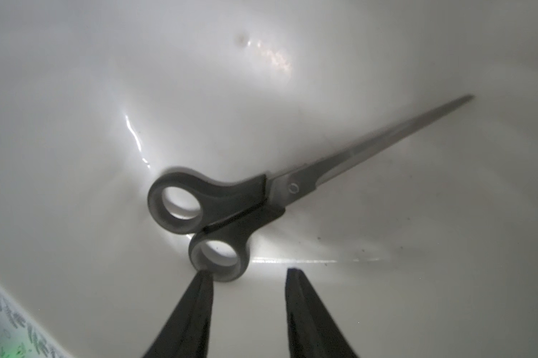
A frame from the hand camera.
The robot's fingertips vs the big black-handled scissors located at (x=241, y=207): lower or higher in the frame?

Lower.

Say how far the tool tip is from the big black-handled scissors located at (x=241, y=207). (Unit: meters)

0.033 m.

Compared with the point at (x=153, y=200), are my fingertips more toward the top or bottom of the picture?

Bottom.

